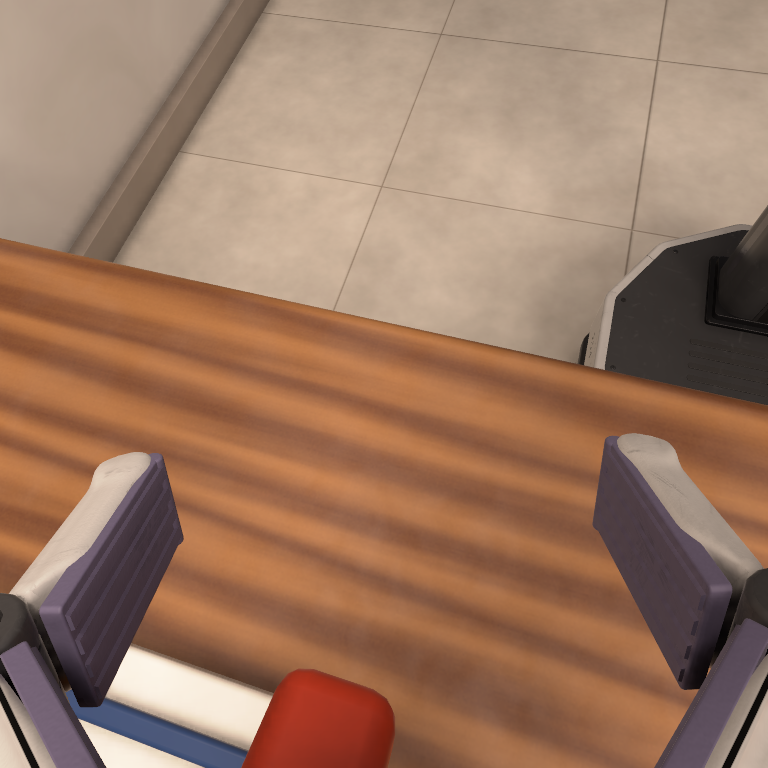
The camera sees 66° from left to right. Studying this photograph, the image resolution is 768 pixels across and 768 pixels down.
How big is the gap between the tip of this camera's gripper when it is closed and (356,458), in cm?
22.4

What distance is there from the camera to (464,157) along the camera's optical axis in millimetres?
1476

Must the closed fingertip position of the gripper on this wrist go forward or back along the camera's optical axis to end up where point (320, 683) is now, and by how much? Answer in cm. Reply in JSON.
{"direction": "back", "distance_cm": 2.6}

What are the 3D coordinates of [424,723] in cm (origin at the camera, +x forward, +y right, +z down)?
(29.3, 2.0, 17.0)

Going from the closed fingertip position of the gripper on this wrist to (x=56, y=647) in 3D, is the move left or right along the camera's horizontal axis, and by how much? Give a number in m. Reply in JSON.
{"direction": "left", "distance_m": 0.053}

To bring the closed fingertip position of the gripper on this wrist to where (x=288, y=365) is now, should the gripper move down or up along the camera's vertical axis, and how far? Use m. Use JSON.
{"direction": "up", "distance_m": 0.036}

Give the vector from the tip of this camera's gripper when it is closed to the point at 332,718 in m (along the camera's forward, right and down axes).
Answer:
(-0.031, -0.009, 0.035)

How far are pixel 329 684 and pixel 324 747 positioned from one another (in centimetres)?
1.1

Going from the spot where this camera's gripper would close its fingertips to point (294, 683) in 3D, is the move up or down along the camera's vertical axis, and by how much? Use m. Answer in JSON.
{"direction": "down", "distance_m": 0.032}

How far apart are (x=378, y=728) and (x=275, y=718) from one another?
18 millimetres

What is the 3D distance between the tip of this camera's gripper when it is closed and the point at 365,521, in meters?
0.213

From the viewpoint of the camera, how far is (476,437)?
0.357 meters

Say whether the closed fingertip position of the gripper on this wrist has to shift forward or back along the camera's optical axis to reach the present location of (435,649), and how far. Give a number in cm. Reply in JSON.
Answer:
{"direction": "forward", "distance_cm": 17.3}

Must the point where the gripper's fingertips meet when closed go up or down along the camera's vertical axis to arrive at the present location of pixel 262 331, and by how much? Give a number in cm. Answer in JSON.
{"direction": "up", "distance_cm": 5.9}

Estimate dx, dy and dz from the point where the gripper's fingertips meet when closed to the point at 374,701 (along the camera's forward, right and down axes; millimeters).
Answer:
(-27, -2, 34)

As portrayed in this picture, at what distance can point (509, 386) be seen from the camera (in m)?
0.370

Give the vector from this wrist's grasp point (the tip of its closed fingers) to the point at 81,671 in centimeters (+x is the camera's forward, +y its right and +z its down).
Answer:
(-3.8, -5.0, 2.4)

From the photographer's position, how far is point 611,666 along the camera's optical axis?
29.8 cm

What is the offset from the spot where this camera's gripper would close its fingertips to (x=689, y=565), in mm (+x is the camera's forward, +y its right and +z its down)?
(-40, 49, 6)
